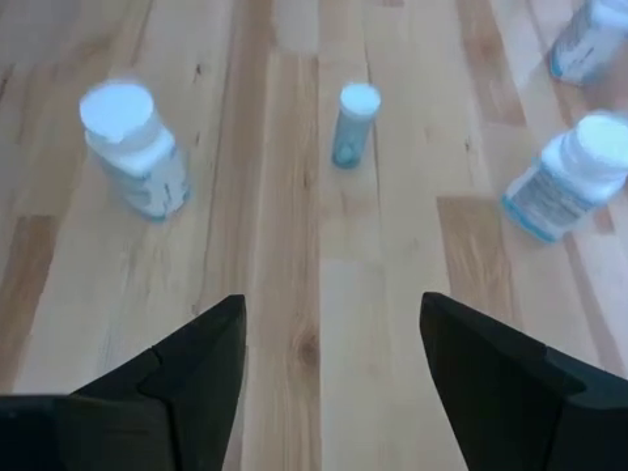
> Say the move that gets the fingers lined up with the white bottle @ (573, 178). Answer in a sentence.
Jog 6.2 inches to the right and 0.2 inches up.
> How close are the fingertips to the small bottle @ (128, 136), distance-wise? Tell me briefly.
About 6.6 inches.
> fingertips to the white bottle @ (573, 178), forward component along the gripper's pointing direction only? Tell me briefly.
6.0 inches in the pointing direction.
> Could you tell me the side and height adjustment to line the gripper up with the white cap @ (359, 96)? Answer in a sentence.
Shift 1.2 inches to the right and 1.9 inches up.
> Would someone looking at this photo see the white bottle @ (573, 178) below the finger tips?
No.
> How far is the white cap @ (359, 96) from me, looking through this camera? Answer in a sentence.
The camera is 10.7 inches from the white cap @ (359, 96).
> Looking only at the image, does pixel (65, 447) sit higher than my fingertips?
No.
